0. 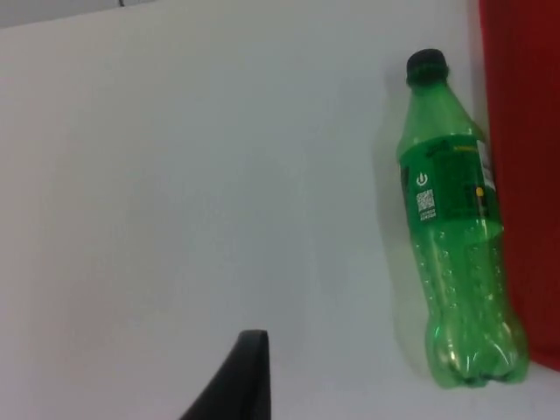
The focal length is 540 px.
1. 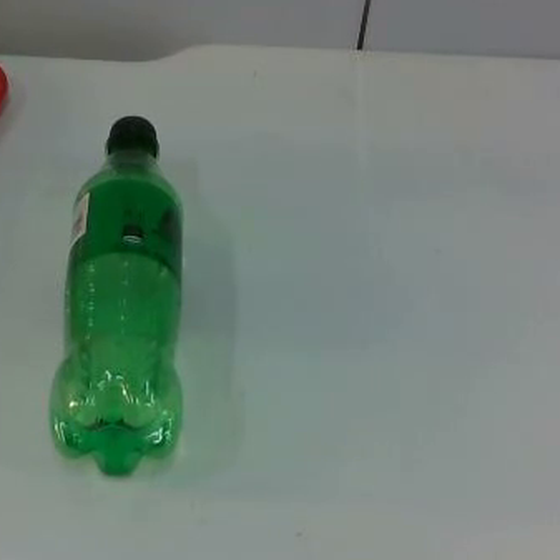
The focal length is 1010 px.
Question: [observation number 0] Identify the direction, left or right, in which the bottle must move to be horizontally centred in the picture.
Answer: left

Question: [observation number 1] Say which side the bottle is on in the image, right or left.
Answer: left

